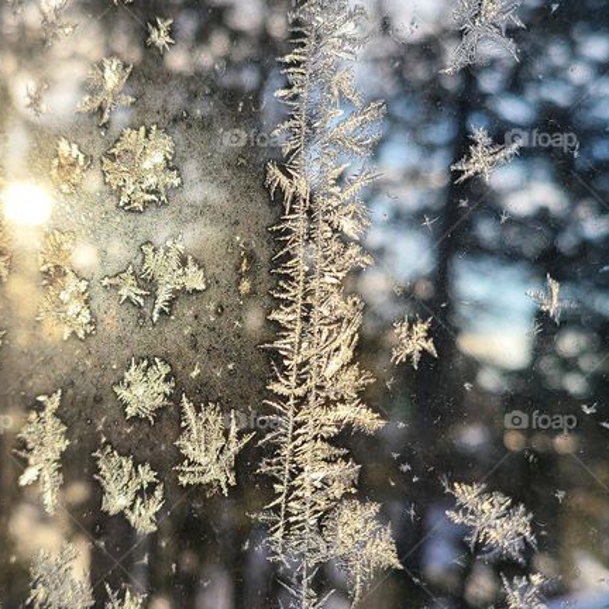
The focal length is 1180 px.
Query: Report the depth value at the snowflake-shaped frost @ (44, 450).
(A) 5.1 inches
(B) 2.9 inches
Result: A
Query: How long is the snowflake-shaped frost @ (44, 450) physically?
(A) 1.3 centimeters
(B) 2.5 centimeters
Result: A
